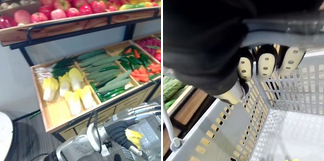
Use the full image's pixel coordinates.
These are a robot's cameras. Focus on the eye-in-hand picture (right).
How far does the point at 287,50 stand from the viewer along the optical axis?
3.10 inches

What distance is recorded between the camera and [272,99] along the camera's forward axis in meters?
0.34

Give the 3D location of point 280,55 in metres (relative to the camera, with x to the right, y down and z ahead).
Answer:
(0.031, -0.021, 0.092)

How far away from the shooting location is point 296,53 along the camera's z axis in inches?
3.21

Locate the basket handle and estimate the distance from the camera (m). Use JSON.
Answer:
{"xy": [306, 22], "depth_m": 0.051}

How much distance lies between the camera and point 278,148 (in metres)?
0.28

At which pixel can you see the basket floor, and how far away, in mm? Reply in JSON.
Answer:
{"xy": [303, 132], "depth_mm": 279}

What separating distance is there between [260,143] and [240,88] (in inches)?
10.32

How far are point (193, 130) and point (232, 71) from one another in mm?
146

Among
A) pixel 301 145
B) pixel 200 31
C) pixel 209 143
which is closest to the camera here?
pixel 200 31

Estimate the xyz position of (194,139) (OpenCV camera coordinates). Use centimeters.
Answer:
(-7.5, 9.0, 16.7)

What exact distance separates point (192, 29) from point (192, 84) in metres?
0.04

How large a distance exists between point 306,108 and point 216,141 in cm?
24.3

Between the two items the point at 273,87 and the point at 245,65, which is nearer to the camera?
the point at 245,65

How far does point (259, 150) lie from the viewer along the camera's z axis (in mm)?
291

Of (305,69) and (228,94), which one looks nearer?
(228,94)

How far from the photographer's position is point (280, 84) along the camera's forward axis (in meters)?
0.28

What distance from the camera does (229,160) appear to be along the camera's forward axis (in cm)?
22.6

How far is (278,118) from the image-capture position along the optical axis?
33.1cm
